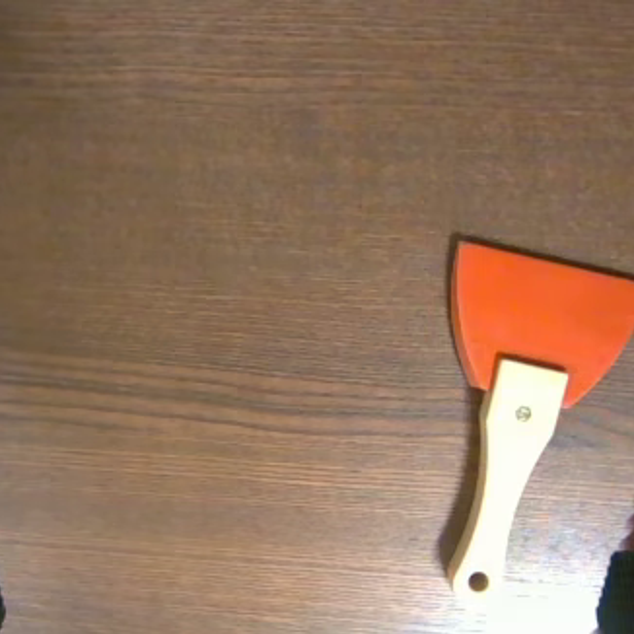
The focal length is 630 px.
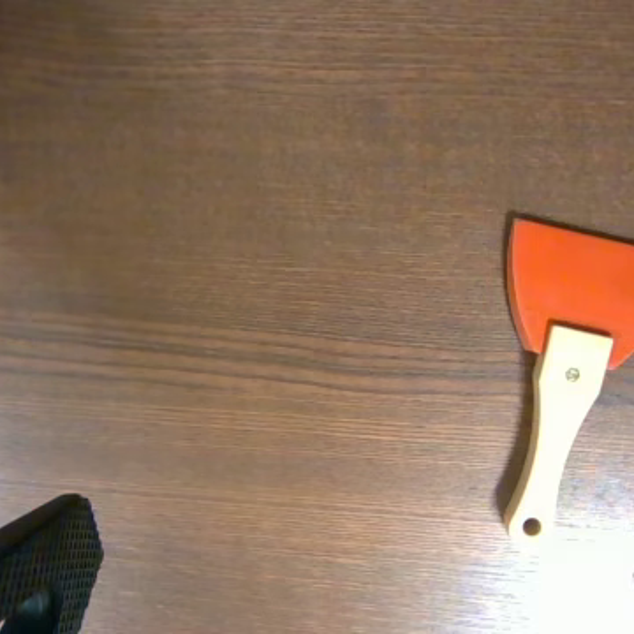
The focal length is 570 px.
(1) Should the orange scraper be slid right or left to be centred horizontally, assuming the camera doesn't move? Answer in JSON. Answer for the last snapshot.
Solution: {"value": "left"}
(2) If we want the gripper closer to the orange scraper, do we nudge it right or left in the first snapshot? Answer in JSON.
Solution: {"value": "right"}
